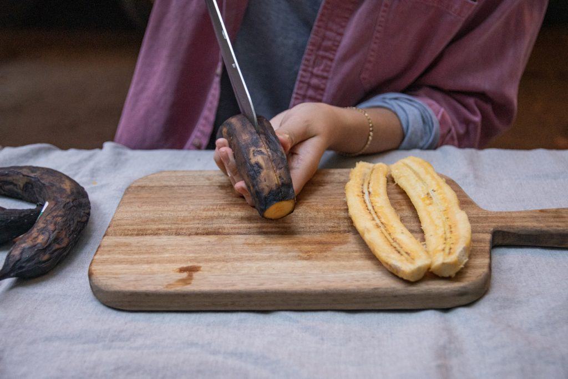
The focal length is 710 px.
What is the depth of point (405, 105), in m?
0.918
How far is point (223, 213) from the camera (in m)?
0.768
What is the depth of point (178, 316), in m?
0.674
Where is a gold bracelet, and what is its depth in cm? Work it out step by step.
Pixel: (368, 138)
Endpoints: (355, 156), (365, 111)
Apparent size = sqrt((365 - 355)**2 + (156 - 111)**2) = 46 px
True size ~ 5.9 cm
Depth = focal length * true size / apparent size = 710 * 5.9 / 46 = 91.1 cm
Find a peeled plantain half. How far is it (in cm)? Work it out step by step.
Pixel: (435, 214)
Endpoints: (409, 156), (460, 267)
Apparent size = sqrt((460 - 409)**2 + (267 - 156)**2) = 122 px
True size ~ 12.7 cm
Depth = focal length * true size / apparent size = 710 * 12.7 / 122 = 73.9 cm
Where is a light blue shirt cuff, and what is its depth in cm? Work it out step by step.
Pixel: (410, 119)
Endpoints: (380, 94), (437, 142)
Apparent size = sqrt((437 - 380)**2 + (142 - 94)**2) = 75 px
True size ~ 9.7 cm
Depth = focal length * true size / apparent size = 710 * 9.7 / 75 = 91.8 cm
